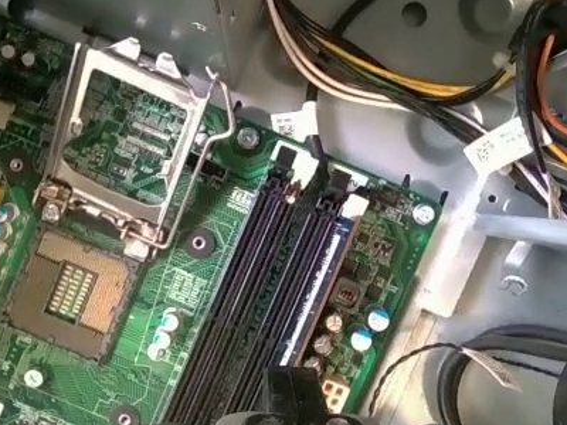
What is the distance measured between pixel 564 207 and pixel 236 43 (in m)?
0.129

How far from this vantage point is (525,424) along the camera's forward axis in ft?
0.782

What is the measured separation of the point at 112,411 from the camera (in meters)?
0.211

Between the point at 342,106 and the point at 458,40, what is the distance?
0.053 m

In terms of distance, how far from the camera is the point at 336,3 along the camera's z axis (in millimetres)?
221

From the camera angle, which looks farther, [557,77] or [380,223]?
[380,223]

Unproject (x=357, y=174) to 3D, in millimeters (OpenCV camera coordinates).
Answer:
(28, -14, 214)

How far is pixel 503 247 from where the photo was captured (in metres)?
0.233

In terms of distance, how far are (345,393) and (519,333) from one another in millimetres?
77

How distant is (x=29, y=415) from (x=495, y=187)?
0.202m

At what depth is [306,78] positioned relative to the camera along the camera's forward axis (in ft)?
0.725

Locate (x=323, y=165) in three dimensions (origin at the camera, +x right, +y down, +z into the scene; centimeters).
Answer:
(1.5, -1.7, 20.8)

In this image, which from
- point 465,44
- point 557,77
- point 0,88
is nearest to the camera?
point 557,77

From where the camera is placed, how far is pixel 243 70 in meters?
0.220

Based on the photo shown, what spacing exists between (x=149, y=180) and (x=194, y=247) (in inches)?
1.19

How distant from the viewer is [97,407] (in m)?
0.211

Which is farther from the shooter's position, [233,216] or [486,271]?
[486,271]

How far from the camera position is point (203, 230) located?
211mm

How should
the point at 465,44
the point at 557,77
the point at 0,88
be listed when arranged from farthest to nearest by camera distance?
the point at 465,44 → the point at 0,88 → the point at 557,77

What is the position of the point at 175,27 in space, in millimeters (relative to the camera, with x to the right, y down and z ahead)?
(-29, -50, 152)

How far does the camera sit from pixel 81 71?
7.31 inches

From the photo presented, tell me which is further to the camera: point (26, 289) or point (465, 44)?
point (465, 44)
